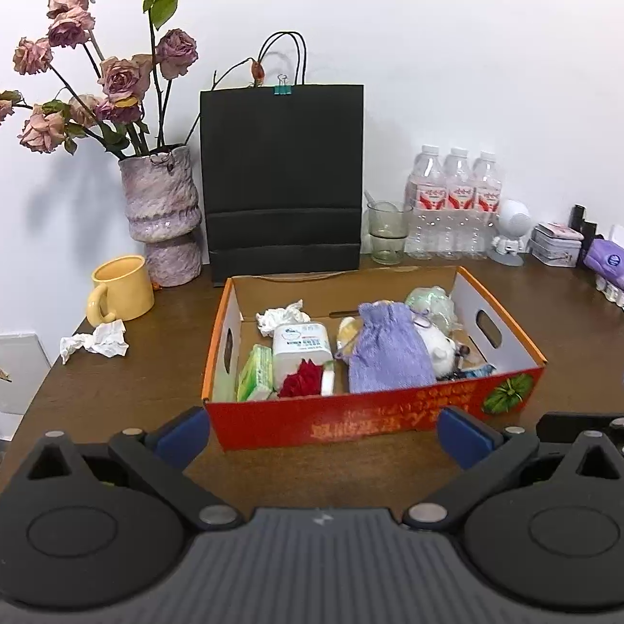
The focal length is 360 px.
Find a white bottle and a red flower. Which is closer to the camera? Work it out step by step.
White bottle: pixel (302, 348), depth: about 38.0 cm
Red flower: pixel (305, 379), depth: about 33.1 cm
Compare the depths: 33.1 < 38.0
Closer: red flower
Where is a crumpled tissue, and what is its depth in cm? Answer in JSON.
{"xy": [280, 314], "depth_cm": 43.8}
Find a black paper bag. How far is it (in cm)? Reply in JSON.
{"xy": [282, 178], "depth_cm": 52.1}
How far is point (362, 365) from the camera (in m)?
0.369
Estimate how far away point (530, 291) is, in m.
0.590
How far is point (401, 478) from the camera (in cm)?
29.4
